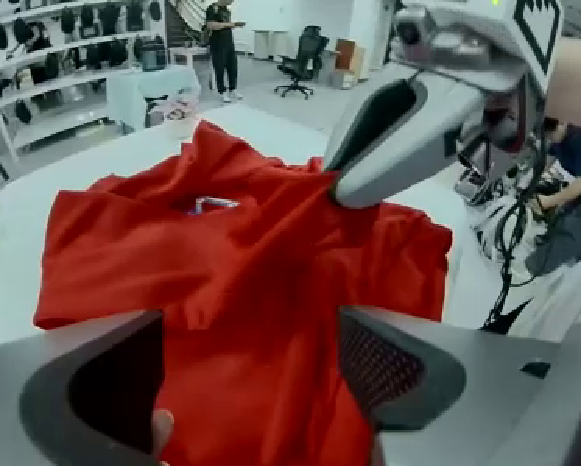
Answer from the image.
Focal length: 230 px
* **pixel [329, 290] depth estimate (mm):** 219
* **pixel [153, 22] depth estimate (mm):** 1780
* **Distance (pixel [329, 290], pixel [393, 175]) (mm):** 129
